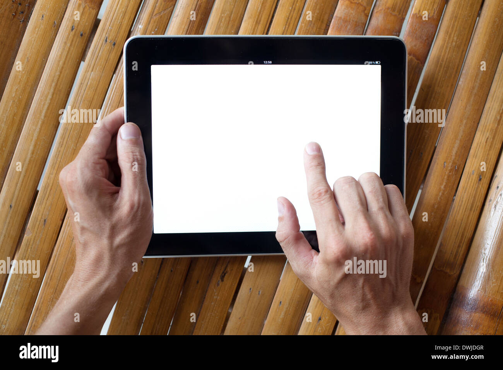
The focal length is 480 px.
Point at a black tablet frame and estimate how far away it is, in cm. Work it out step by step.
Location: (276, 56)
Edge pixels: (144, 134), (405, 76)
Apparent size = sqrt((405 - 144)**2 + (134 - 76)**2) = 267 px
True size ~ 23.2 cm
Depth = focal length * true size / apparent size = 480 * 23.2 / 267 = 41.7 cm
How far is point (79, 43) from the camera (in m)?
0.431
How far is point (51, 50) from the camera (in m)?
0.432
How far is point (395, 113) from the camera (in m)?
0.422
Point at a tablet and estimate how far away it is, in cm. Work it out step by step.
Location: (257, 130)
Edge pixels: (148, 164), (406, 80)
Apparent size = sqrt((406 - 148)**2 + (164 - 80)**2) = 271 px
True size ~ 23.4 cm
Depth = focal length * true size / apparent size = 480 * 23.4 / 271 = 41.4 cm
